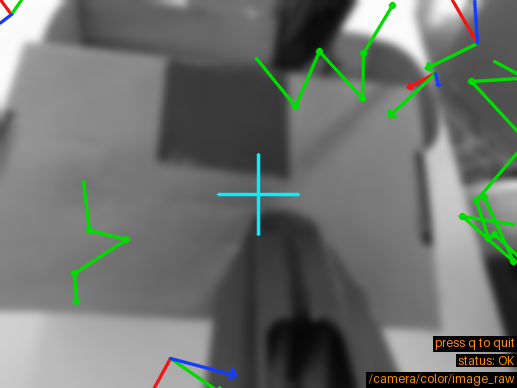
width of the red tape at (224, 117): 5 centimeters
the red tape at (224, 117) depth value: 12 centimeters
